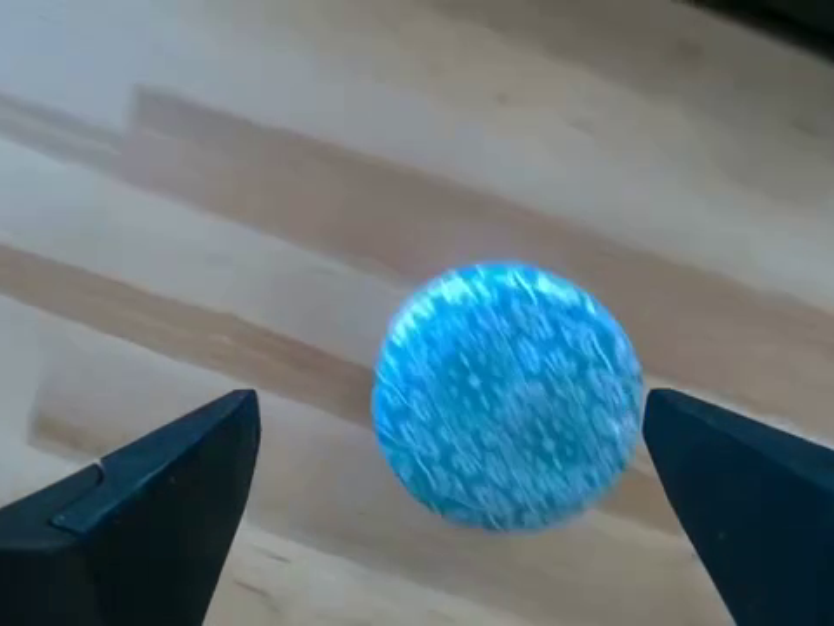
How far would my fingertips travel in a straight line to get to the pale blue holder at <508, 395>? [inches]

0.7 inches

